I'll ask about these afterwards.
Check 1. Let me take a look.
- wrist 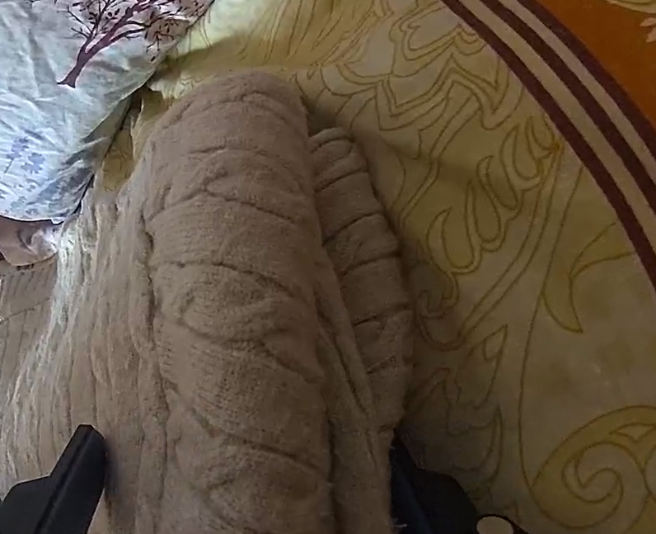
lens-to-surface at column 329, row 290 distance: 9.6 centimetres
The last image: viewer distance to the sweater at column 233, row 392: 7.9 centimetres
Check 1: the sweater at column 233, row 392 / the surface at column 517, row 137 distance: 7.1 centimetres
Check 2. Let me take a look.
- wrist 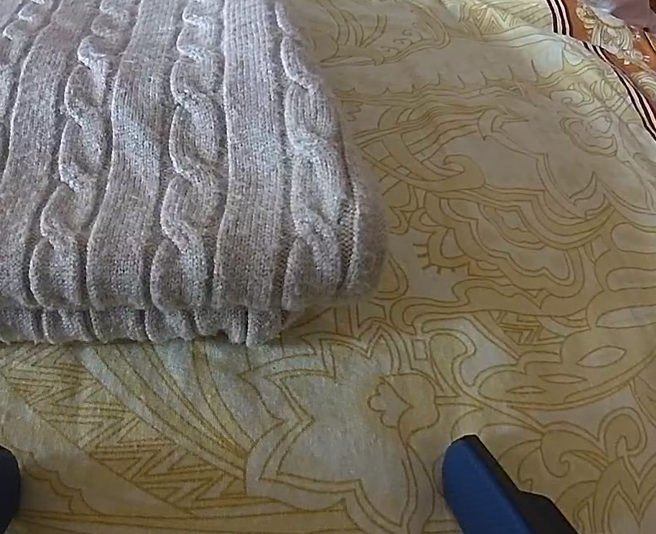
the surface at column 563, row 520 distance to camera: 7.4 centimetres
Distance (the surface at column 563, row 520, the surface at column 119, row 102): 12.0 centimetres
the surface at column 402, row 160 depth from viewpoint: 17.0 centimetres
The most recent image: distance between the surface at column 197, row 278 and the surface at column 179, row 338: 3.0 centimetres
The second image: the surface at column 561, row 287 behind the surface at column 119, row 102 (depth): 4.4 centimetres
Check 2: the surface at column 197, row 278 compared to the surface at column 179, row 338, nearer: the surface at column 197, row 278
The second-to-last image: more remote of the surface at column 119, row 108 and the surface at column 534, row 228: the surface at column 119, row 108
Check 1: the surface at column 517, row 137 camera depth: 9.4 centimetres
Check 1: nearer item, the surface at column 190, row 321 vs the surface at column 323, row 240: the surface at column 190, row 321
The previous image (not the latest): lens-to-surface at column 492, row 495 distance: 8.9 centimetres
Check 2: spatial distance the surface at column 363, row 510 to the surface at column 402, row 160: 11.4 centimetres
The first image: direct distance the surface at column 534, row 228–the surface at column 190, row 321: 6.6 centimetres
